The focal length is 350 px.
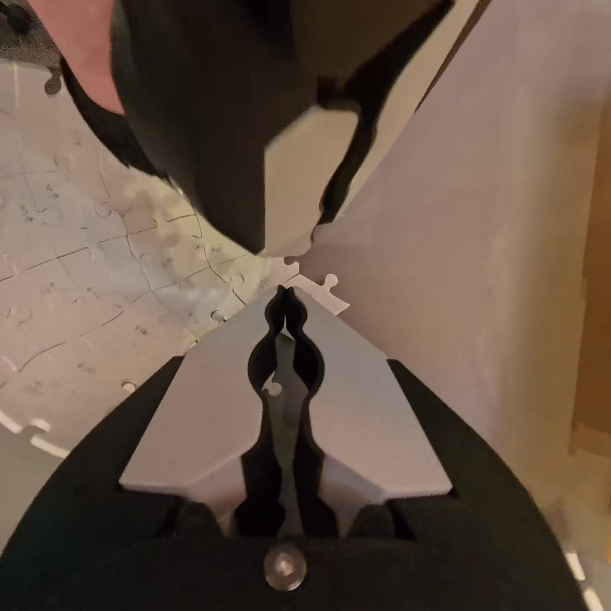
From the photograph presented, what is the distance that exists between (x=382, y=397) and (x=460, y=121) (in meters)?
0.147

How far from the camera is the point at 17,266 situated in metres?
0.103

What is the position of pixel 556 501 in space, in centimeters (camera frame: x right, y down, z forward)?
(9.1, 7.3, 12.8)

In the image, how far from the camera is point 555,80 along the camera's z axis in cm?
17.3

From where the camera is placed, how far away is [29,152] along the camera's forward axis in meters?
0.107

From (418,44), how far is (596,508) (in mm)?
158

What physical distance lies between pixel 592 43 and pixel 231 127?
0.212 metres

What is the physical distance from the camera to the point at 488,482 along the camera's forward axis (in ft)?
0.215

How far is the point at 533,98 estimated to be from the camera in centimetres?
17.1

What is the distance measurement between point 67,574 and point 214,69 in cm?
7.0

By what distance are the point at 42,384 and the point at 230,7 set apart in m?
0.108

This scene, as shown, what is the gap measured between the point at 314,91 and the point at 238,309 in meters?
0.111

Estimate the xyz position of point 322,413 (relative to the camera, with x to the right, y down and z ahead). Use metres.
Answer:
(0.003, 0.025, 0.078)

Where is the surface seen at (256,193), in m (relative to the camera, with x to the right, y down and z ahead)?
(-0.010, -0.020, 0.065)

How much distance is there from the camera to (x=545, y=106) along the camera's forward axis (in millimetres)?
170

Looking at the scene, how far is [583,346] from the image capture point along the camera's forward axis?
0.465ft

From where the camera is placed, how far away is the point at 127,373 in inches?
4.79

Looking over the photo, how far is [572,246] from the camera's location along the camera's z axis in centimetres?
15.2
